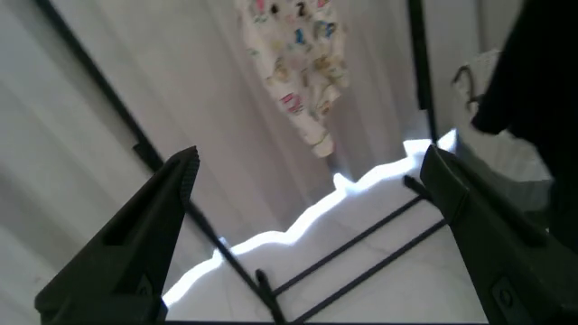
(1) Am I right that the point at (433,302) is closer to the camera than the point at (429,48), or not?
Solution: yes
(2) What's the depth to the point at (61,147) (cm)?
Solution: 84.8 cm or so.
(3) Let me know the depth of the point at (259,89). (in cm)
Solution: I'd estimate 98.1 cm.
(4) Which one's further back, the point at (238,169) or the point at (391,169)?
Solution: That would be the point at (391,169).
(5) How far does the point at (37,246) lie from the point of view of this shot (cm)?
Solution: Approximately 90.7 cm.
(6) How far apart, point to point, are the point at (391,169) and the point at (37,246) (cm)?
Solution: Approximately 130.0 cm.
